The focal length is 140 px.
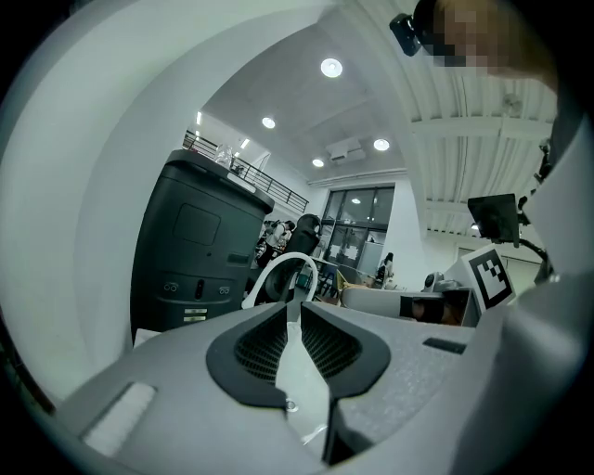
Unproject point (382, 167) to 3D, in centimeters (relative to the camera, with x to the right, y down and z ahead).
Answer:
(335.9, -263.3, 465.3)

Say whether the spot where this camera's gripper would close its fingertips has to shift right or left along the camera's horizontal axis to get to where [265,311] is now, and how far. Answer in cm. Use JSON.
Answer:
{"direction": "left", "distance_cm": 2.9}

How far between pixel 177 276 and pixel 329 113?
5254 millimetres

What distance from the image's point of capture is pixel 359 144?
166.61 inches

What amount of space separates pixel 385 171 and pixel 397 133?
4.31 metres

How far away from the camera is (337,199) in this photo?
6410 millimetres

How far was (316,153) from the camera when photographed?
5468 millimetres

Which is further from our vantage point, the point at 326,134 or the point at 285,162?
the point at 285,162

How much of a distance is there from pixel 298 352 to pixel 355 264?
506.8 centimetres

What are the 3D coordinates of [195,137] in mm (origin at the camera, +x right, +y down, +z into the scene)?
(-3431, -3314, 3589)

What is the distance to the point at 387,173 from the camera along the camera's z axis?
4.51m

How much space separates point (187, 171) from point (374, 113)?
4.91 meters

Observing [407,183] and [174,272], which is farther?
[407,183]

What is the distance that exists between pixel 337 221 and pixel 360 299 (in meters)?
6.23

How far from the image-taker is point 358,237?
5.20 metres

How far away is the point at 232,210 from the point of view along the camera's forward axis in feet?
1.80

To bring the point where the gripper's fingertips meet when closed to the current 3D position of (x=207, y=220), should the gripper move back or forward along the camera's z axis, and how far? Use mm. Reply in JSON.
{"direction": "forward", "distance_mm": 364}

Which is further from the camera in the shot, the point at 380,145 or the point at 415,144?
the point at 380,145

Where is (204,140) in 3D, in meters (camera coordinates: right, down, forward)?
(-3.171, -3.276, 3.805)

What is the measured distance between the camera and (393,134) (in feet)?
10.84

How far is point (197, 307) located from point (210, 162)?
1.848ft

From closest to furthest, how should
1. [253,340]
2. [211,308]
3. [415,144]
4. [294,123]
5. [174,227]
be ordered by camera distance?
[253,340], [174,227], [211,308], [415,144], [294,123]

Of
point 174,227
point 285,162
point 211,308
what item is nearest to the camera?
point 174,227

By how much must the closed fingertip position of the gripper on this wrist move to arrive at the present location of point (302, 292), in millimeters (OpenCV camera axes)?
(116, 1208, 2819)

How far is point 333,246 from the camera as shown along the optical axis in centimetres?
590.0

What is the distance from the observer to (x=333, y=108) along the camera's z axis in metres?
3.30

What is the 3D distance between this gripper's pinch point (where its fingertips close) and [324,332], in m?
0.04
